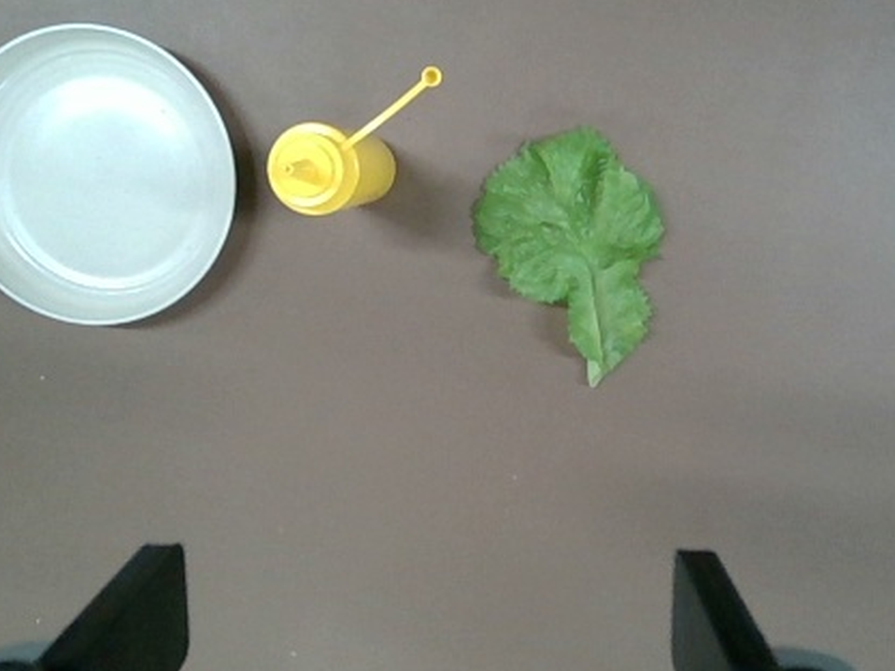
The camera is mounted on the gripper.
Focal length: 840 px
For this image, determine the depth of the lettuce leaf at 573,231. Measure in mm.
around 547 millimetres
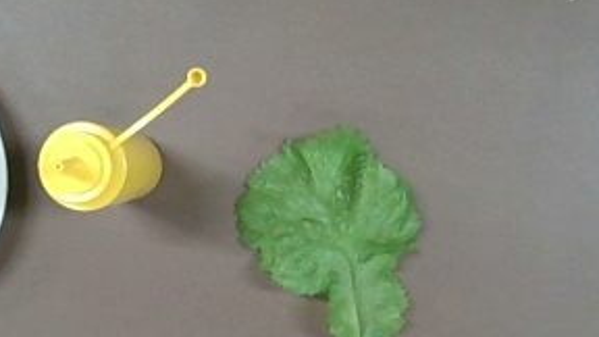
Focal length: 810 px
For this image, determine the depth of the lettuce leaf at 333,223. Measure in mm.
around 547 millimetres
